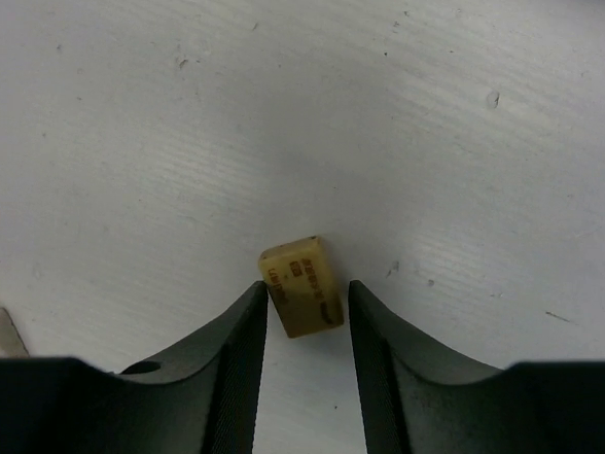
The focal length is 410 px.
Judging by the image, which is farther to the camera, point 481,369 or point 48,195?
point 48,195

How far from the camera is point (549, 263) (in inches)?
5.49

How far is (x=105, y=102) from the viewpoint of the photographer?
5.59 inches

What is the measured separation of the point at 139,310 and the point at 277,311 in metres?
0.06

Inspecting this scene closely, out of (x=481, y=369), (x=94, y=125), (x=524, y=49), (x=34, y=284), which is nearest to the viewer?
(x=481, y=369)

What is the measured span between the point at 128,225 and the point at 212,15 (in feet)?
0.27

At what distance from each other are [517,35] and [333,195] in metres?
0.07

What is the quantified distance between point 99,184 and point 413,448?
13.9cm

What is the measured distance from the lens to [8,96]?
0.15 meters

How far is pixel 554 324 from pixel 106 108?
0.18 m

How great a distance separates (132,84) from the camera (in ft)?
0.46

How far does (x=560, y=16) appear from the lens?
11.7cm

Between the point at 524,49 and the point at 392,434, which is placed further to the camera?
the point at 524,49

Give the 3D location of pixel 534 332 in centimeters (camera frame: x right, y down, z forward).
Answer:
(8.7, 3.9, 14.8)

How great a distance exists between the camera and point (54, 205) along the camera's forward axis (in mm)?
157

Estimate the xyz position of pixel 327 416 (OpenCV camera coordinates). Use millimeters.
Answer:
(11, 81, 172)

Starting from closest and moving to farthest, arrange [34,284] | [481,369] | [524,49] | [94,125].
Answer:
[481,369] < [524,49] < [94,125] < [34,284]

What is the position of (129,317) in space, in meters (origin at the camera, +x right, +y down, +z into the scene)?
(-0.072, 0.038, 0.168)

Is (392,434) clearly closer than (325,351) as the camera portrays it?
Yes

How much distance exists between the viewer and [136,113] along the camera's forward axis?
142 millimetres

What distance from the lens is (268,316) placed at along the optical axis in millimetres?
160

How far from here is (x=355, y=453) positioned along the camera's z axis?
0.18 m

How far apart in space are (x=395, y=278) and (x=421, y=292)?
0.01m
